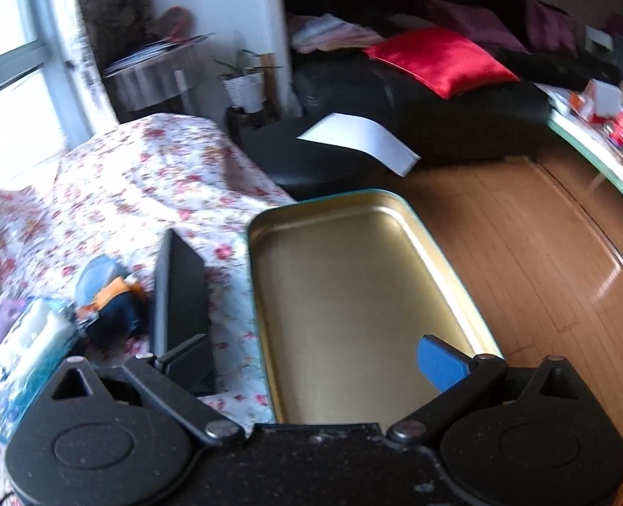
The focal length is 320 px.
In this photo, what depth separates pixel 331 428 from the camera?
61mm

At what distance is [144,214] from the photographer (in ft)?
1.364

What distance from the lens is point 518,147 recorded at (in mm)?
1016

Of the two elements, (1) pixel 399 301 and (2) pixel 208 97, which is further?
(2) pixel 208 97

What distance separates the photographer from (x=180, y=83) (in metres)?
0.768

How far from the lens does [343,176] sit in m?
0.625

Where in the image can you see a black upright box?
(179, 294)

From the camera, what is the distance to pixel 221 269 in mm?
350

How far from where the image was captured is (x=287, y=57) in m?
1.002

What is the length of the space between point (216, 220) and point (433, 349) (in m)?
0.337

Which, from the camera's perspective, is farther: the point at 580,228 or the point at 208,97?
the point at 208,97

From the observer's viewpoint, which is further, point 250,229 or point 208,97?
point 208,97

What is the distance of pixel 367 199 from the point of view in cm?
39.4

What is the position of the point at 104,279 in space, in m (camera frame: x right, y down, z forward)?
(-0.231, 0.028, 0.302)

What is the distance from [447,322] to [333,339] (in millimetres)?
112

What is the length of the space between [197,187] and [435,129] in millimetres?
774

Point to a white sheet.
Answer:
(361,142)

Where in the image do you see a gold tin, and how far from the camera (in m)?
(344, 303), 0.313 m

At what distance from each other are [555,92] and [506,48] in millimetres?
704

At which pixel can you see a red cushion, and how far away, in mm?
(443, 61), 820 mm

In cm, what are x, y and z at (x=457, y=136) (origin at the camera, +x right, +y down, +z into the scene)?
(48.5, -39.1, 93.6)
